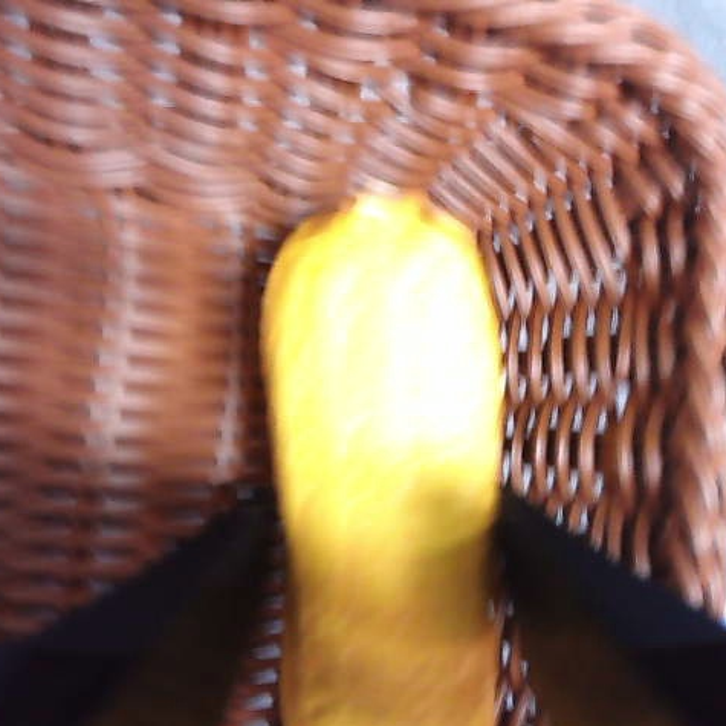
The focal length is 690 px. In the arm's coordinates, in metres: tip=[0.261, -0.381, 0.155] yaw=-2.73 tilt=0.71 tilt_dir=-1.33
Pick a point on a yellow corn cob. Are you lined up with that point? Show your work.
Yellow corn cob: at (385, 444)
Going straight down, the gripper lands at: (382, 508)
Error right in the picture ≈ -0.003 m
Error up in the picture ≈ 0.007 m
Picture right, in the arm's axes = (cos(yaw), sin(yaw)) = (cos(-2.73), sin(-2.73)) = (-0.916, -0.400)
Picture up, in the arm's axes = (-sin(yaw), cos(yaw)) = (0.400, -0.916)
Move = error right * picture right + error up * picture up = -0.003 * (-0.916, -0.400) + 0.007 * (0.400, -0.916) = (0.006, -0.005) m
New position = tip + move = (0.261, -0.381) + (0.006, -0.005) = (0.267, -0.386) m
Distance to move = sqrt(0.006^2 + (-0.005)^2) = 0.008 m
Lined up (within 0.02 m)? 0.008 < 0.02, so yes
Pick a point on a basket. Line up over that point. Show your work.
Basket: at (68, 306)
Going straight down, the gripper lands at: (382, 508)
Error right in the picture ≈ -0.062 m
Error up in the picture ≈ 0.038 m
Picture right, in the arm's axes = (cos(yaw), sin(yaw)) = (cos(-2.73), sin(-2.73)) = (-0.916, -0.400)
Picture up, in the arm's axes = (-sin(yaw), cos(yaw)) = (0.400, -0.916)
Move = error right * picture right + error up * picture up = -0.062 * (-0.916, -0.400) + 0.038 * (0.400, -0.916) = (0.072, -0.010) m
New position = tip + move = (0.261, -0.381) + (0.072, -0.010) = (0.333, -0.391) m
Distance to move = sqrt(0.072^2 + (-0.010)^2) = 0.073 m
Lined up before the move (within 0.02 m)? 0.073 >= 0.02, so no
